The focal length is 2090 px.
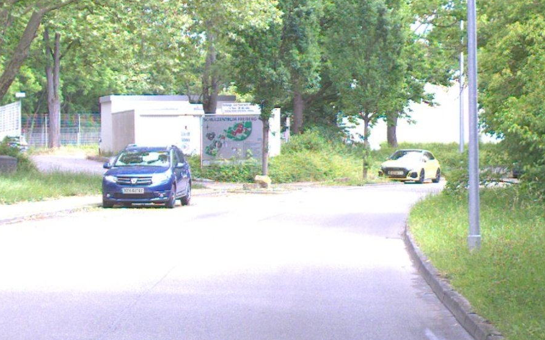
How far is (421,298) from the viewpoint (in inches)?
871

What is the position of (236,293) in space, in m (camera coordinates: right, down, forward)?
(-0.38, 1.29, 21.95)

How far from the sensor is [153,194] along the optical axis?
49.9m

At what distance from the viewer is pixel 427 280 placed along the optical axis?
2560 centimetres

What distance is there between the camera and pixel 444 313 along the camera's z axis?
20.0 m

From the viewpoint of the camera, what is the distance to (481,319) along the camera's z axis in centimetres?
1826

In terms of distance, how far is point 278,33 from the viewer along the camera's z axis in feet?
223

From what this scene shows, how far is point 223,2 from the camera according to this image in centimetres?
6480

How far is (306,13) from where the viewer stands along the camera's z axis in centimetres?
6815

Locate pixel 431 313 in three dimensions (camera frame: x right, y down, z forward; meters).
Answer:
(1.51, 1.36, 19.98)

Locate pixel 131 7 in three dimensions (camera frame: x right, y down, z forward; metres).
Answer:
(-3.97, -4.54, 59.09)

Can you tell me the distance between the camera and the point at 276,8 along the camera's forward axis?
63.5 metres
